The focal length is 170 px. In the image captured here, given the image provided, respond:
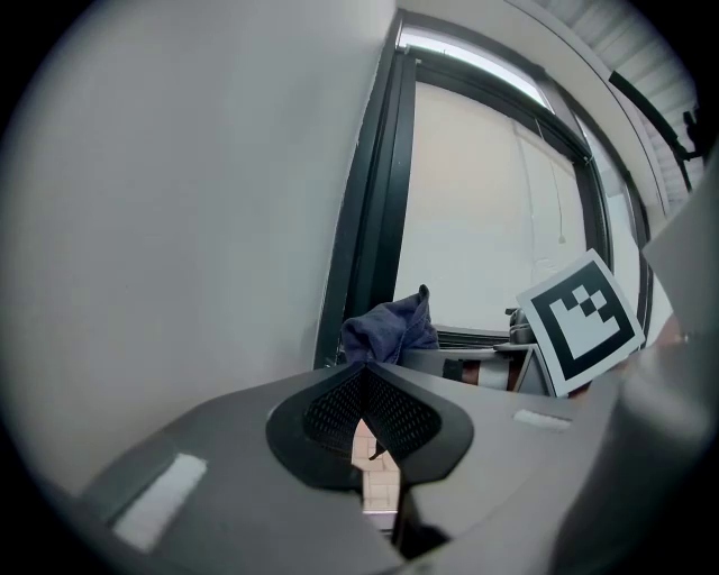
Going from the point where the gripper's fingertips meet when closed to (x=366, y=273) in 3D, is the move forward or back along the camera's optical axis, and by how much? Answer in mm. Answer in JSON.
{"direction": "forward", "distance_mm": 134}

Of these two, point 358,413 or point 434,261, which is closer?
point 358,413

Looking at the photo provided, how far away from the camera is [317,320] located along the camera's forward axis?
236 mm

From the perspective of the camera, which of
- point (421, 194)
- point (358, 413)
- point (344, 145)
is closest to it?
point (358, 413)

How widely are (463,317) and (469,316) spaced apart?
1.5 cm

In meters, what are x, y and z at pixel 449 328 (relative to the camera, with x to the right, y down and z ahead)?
(0.177, 0.092, 0.309)

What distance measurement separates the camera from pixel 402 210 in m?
0.243

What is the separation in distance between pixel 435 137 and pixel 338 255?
1.313ft

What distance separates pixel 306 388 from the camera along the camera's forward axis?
0.072 m

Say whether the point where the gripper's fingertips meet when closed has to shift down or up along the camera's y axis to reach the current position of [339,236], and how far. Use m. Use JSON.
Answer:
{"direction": "up", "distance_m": 0.119}

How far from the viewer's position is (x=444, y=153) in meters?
0.328

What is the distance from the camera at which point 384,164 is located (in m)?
0.242

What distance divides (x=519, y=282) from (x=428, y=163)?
14.46 inches

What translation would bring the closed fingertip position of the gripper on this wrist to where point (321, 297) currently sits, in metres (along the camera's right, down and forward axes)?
(-0.064, -0.032, 0.127)

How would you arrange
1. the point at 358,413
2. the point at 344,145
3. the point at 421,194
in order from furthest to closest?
the point at 421,194 > the point at 344,145 > the point at 358,413

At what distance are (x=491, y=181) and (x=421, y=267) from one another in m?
0.310

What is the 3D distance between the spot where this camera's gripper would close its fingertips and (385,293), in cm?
14.1

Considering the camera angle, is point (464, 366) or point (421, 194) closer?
point (464, 366)

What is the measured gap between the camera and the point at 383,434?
80 mm

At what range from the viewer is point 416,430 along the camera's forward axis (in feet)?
0.197

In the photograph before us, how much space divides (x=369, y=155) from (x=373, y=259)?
0.173 metres

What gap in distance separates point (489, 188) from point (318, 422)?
525mm

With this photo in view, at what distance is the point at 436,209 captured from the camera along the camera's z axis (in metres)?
0.330

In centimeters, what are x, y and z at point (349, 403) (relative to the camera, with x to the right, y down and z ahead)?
(-0.6, 7.2, 8.7)

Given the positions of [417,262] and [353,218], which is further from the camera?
[417,262]

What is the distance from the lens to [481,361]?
0.103 m

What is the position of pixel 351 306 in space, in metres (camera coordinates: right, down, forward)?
(-0.014, 0.034, 0.242)
